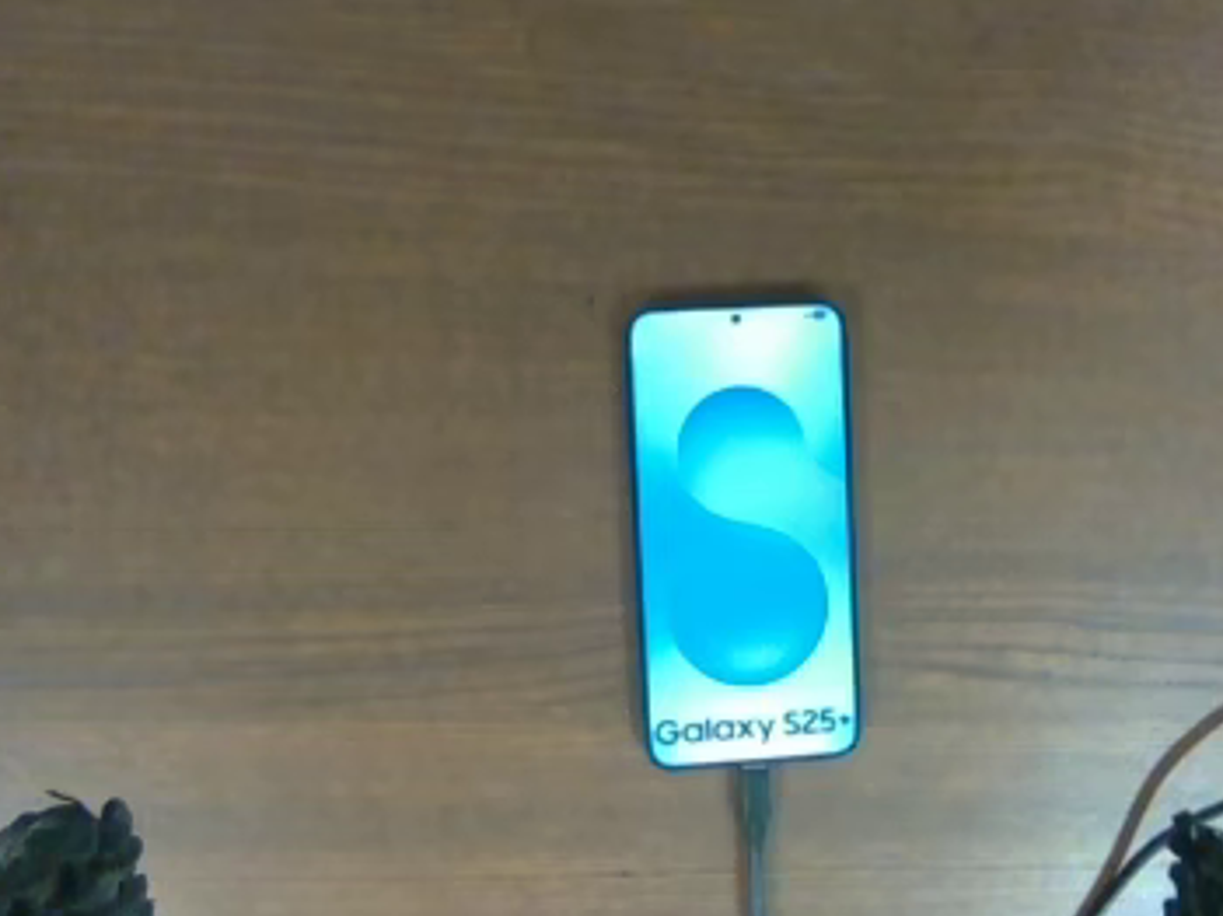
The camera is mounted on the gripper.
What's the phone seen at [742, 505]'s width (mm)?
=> 75 millimetres
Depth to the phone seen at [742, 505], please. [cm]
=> 38.9 centimetres
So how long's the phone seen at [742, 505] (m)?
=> 0.155 metres
